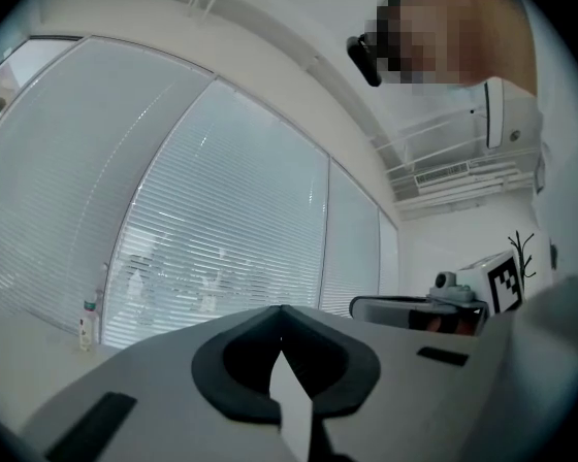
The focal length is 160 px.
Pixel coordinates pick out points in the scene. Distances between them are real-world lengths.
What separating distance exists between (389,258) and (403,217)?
1749 millimetres

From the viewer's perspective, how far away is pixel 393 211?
3.033m

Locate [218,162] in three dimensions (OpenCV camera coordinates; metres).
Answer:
(-0.354, -0.351, 0.710)

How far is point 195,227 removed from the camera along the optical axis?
0.602 m

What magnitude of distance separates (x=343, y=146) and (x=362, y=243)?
3.885ft

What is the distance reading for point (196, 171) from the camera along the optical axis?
63.3cm

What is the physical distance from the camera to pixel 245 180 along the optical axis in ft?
2.624

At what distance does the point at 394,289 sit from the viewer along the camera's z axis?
254.9cm

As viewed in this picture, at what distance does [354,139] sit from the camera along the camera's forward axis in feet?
6.843

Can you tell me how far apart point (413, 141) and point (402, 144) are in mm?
231

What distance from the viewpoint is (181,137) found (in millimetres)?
592

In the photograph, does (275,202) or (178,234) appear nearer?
(178,234)

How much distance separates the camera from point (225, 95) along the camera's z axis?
0.778 meters

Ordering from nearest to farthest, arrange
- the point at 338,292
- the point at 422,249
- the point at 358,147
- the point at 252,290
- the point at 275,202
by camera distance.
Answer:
the point at 252,290 < the point at 275,202 < the point at 338,292 < the point at 358,147 < the point at 422,249

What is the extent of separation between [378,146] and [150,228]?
3695 millimetres

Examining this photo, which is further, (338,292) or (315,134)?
(315,134)

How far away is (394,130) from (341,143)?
1437 mm

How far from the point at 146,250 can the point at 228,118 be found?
835 mm

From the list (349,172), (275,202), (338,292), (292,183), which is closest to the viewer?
(275,202)

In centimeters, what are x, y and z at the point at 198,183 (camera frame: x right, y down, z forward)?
(-41.1, -22.3, 63.4)

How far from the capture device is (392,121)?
6.590ft

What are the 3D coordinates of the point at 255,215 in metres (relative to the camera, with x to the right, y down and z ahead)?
(-0.178, -0.086, 0.812)

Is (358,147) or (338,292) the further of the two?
(358,147)
